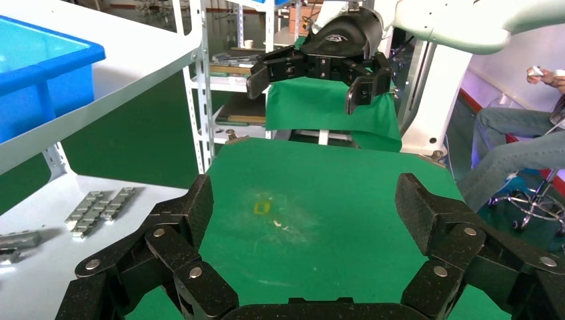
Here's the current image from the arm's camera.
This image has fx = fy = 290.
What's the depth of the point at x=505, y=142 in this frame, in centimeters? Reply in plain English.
In camera coordinates, the point at x=505, y=142 has a depth of 164.4 cm.

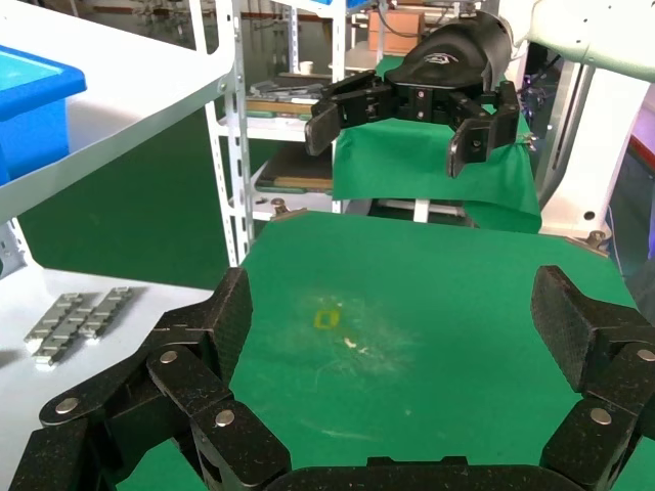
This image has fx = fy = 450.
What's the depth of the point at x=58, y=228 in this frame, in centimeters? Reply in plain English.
In camera coordinates, the point at x=58, y=228 has a depth of 214.0 cm.

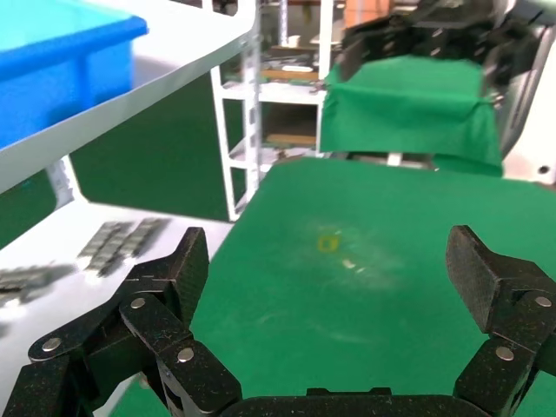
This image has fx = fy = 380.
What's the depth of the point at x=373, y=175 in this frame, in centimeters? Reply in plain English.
In camera coordinates, the point at x=373, y=175 has a depth of 73.3 cm.

